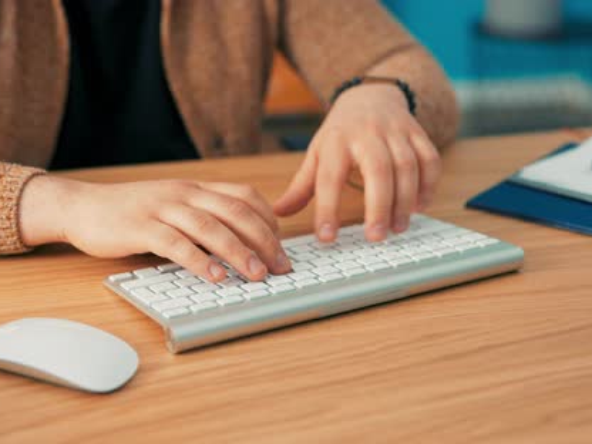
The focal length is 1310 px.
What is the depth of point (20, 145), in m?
1.340
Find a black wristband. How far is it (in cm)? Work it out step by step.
Location: (377, 80)
Edges: (340, 84), (414, 93)
Span in the image = √((414 − 340)² + (93 − 84)²) = 75 px
Actual span ≈ 6.7 cm
Depth = focal length × actual span / span in the image = 1310 × 6.7 / 75 = 117.0 cm
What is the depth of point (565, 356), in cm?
81.1
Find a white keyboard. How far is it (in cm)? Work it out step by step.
Location: (313, 281)
Edges: (137, 306), (515, 246)
Span in the image = √((515 − 137)² + (306 − 246)²) = 383 px
Actual span ≈ 25.7 cm
Depth = focal length × actual span / span in the image = 1310 × 25.7 / 383 = 87.9 cm
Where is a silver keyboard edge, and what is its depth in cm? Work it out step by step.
Location: (329, 298)
Edges: (167, 332), (522, 258)
Span in the image = √((522 − 167)² + (332 − 258)²) = 363 px
Actual span ≈ 23.8 cm
Depth = focal length × actual span / span in the image = 1310 × 23.8 / 363 = 85.9 cm
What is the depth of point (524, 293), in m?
0.897
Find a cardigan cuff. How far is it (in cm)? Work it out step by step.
Location: (9, 211)
Edges: (0, 254), (17, 165)
Span in the image = √((17 − 0)² + (254 − 165)²) = 91 px
Actual span ≈ 6.6 cm
Depth = focal length × actual span / span in the image = 1310 × 6.6 / 91 = 95.0 cm
